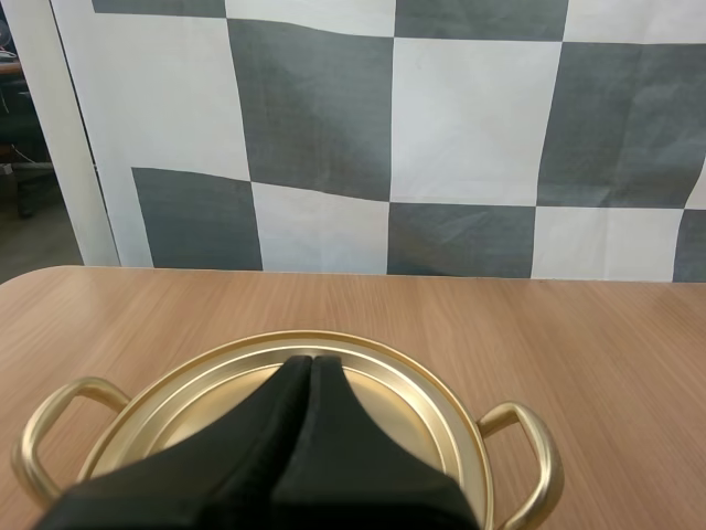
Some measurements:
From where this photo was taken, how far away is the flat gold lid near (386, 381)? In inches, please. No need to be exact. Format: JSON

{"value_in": 9}

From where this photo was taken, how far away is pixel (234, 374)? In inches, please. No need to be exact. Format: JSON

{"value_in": 9}

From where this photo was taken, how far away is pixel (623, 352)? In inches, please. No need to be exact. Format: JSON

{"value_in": 14}

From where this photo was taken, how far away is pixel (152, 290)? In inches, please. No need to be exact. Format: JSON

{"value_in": 17}

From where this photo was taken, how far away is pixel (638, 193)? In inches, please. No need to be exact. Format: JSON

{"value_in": 17}

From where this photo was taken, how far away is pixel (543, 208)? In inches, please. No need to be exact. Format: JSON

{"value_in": 18}

